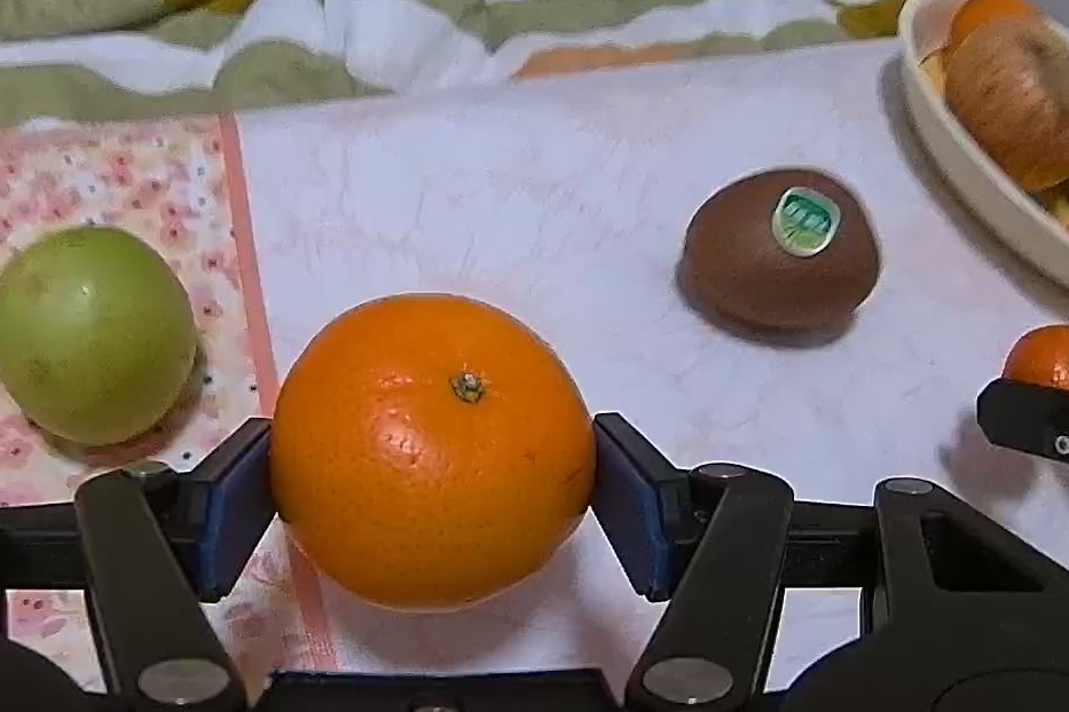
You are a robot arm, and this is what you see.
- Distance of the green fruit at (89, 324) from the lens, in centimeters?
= 18.0
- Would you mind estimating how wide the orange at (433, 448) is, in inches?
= 2.0
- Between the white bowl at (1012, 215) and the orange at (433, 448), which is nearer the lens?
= orange
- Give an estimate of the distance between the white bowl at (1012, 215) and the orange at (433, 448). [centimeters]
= 26.0
